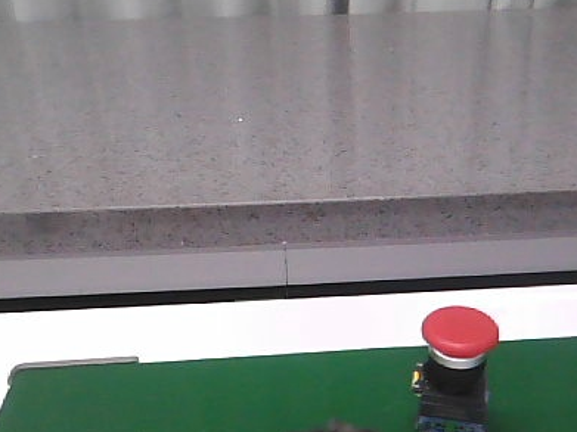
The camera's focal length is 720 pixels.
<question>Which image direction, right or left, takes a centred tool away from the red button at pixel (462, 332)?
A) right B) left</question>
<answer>B)</answer>
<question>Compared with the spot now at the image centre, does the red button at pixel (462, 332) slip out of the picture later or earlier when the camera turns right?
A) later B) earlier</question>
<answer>A)</answer>
